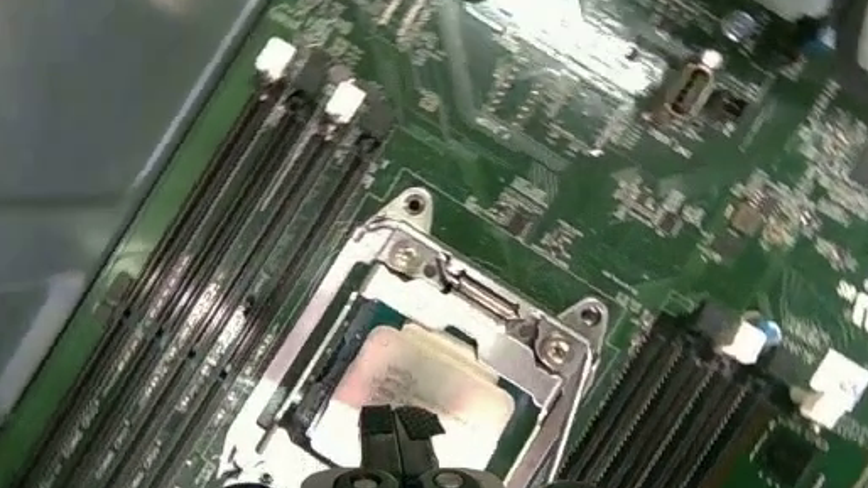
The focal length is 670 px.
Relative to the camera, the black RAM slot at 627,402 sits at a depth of 7.0 in.
